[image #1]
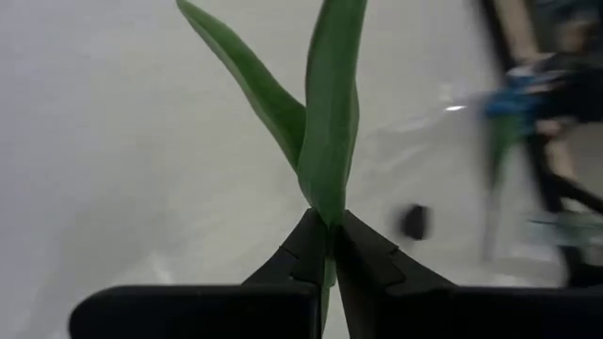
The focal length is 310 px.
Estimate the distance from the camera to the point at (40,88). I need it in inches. 8.7
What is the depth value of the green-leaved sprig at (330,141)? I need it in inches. 4.0
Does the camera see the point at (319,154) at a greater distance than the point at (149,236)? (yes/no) No.
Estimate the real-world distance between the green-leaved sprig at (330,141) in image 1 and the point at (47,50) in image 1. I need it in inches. 9.8
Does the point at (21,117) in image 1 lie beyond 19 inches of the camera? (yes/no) No.
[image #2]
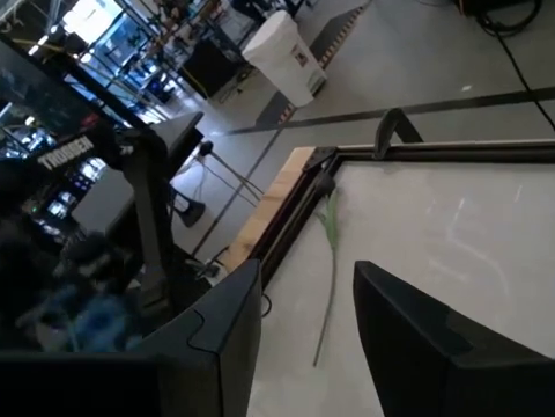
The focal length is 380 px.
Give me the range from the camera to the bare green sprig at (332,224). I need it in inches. 24.2
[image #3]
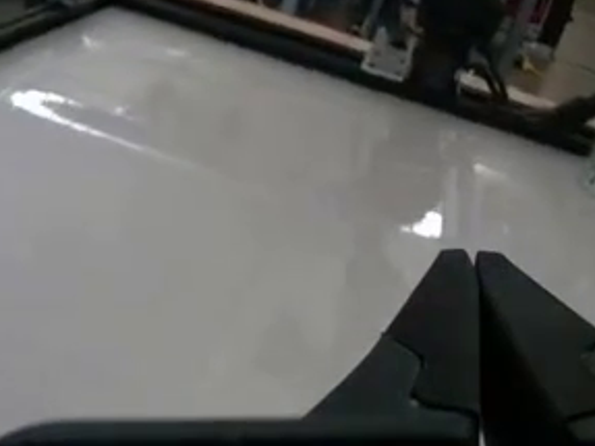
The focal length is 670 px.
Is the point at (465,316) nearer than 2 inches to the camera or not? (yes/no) No.
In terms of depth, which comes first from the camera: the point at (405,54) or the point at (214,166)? point at (214,166)
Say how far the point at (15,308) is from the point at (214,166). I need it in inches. 7.7
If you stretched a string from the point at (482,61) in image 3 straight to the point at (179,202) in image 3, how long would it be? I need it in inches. 16.6
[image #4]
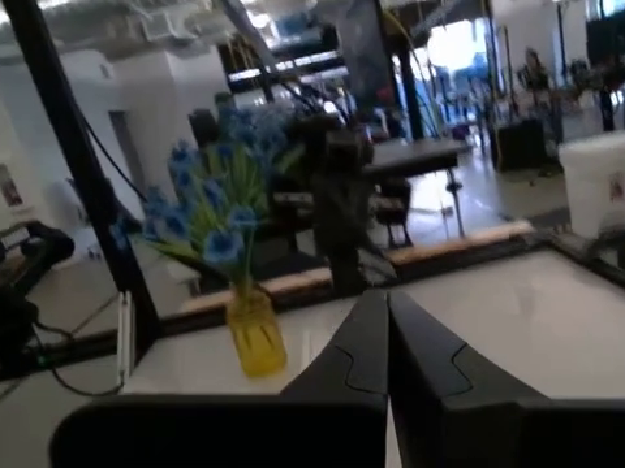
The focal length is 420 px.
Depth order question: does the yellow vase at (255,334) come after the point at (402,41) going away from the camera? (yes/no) No.
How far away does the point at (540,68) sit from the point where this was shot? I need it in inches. 180.4
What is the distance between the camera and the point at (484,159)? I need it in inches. 204.1
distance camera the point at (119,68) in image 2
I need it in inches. 178.4
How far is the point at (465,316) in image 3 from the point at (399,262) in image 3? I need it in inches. 15.5
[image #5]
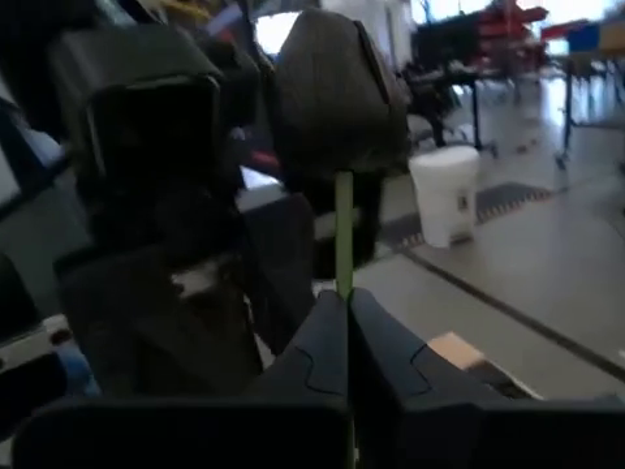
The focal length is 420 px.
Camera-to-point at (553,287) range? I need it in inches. 91.4
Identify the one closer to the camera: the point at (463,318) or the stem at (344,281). stem at (344,281)
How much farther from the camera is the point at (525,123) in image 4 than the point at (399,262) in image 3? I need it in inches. 167.0
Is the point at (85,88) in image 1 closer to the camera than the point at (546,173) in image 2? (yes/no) Yes.
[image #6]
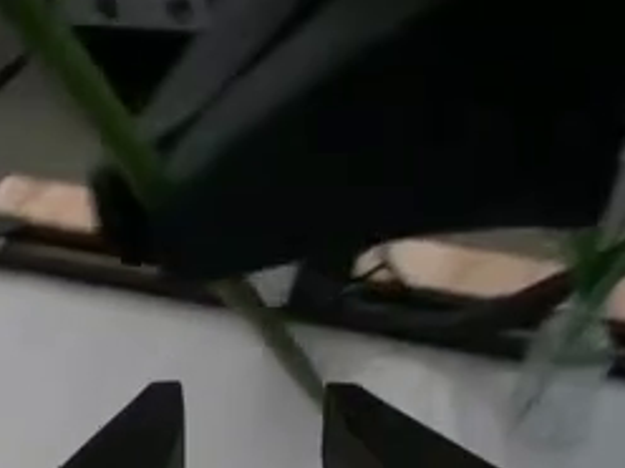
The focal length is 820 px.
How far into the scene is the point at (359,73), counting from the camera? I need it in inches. 4.3
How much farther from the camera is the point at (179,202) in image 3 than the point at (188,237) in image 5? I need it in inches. 12.5
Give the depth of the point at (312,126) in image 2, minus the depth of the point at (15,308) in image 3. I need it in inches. 93.7
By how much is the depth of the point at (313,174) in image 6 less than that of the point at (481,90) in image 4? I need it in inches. 189.9
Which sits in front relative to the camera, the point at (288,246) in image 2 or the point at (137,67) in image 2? point at (288,246) in image 2
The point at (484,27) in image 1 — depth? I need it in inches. 22.7
